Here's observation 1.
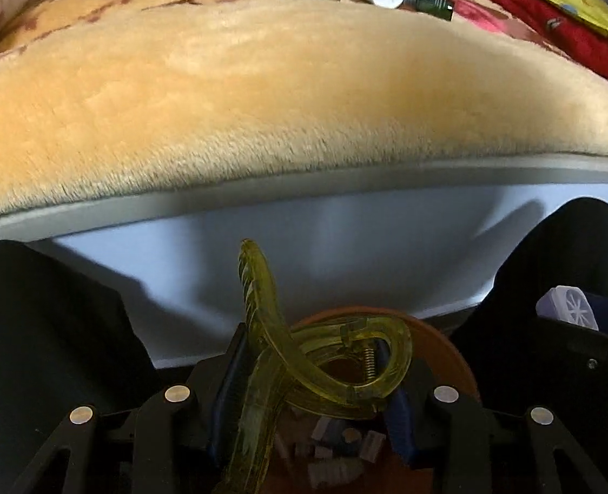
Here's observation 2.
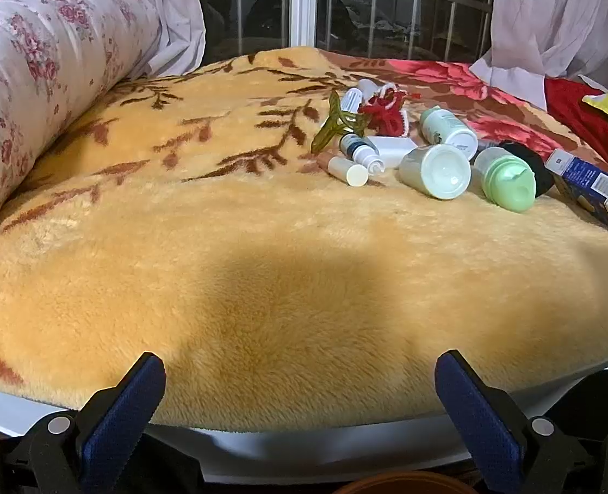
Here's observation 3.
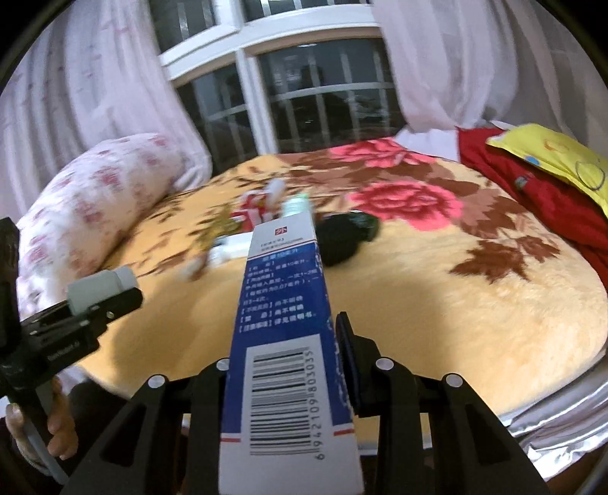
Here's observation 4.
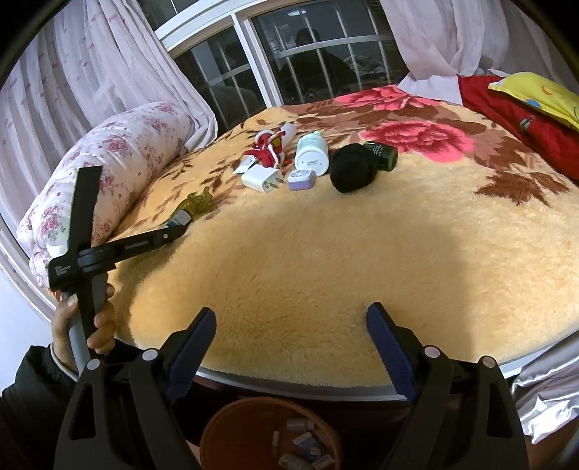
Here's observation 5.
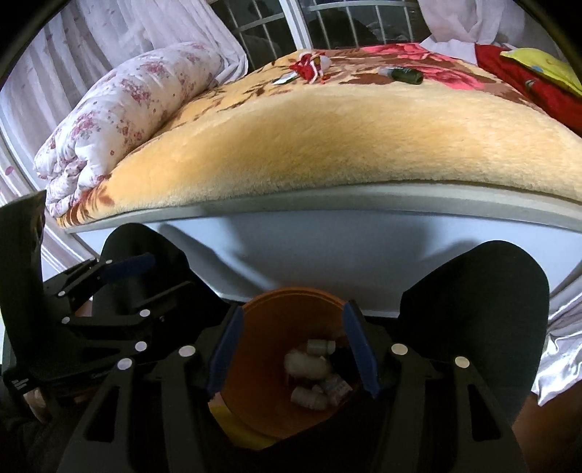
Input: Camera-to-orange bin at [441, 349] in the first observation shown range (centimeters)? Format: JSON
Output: {"result_cm": 31.8}
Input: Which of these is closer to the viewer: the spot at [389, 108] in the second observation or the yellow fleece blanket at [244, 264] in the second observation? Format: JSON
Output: {"result": "yellow fleece blanket at [244, 264] in the second observation"}
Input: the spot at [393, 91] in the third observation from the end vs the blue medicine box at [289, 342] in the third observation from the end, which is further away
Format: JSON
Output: {"result": "spot at [393, 91] in the third observation from the end"}
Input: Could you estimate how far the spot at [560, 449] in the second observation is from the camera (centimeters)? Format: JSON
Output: {"result_cm": 4.9}
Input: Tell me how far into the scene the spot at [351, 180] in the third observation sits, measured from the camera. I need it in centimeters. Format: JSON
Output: {"result_cm": 47.4}
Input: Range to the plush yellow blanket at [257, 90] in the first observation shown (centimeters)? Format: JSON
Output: {"result_cm": 13.6}
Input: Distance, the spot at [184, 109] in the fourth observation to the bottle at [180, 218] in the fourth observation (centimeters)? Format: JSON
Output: {"result_cm": 62.6}
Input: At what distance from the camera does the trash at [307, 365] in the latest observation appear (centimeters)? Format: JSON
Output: {"result_cm": 47.6}
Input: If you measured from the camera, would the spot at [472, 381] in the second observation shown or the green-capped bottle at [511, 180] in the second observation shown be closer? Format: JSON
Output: {"result": "spot at [472, 381] in the second observation shown"}
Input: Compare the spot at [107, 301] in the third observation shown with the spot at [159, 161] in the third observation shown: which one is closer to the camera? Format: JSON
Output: {"result": "spot at [107, 301] in the third observation shown"}
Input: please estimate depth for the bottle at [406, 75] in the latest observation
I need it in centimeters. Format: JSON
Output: {"result_cm": 23.9}
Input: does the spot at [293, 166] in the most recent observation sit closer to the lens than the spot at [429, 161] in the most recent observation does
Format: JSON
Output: {"result": false}
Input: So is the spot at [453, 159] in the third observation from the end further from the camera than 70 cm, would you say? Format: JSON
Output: {"result": false}
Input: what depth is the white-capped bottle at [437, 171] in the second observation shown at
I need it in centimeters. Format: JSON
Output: {"result_cm": 22.4}
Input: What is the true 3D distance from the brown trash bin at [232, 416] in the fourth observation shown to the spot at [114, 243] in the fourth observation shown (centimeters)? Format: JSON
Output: {"result_cm": 34.9}
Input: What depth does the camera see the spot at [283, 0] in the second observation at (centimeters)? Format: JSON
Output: {"result_cm": 64.9}
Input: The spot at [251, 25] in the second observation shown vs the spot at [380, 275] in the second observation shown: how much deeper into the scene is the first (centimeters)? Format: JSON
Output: {"result_cm": 52.4}
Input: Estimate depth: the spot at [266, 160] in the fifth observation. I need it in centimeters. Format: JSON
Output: {"result_cm": 17.4}
